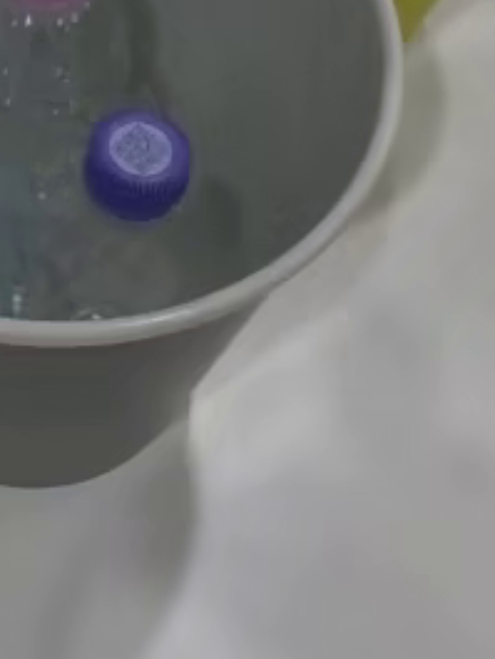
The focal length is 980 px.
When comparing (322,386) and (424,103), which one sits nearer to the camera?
(322,386)

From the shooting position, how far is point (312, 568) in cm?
45.7

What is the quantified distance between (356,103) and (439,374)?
23.9 cm

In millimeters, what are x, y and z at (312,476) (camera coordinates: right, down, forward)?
(31, 72, 476)

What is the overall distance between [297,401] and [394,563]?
9.2 centimetres

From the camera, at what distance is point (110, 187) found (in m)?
0.286

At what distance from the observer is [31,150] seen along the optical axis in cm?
32.7

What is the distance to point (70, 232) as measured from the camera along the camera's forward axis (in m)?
0.323

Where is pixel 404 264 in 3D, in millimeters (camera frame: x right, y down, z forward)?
(85, -35, 539)

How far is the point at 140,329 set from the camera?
24.3 centimetres

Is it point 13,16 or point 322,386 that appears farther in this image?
point 322,386

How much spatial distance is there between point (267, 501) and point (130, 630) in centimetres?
8.9

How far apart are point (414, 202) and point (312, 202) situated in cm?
25.3

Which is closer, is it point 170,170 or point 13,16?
point 170,170

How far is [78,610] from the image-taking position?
42.8 centimetres

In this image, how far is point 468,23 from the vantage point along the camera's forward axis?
62.4cm

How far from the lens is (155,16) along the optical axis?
385 millimetres
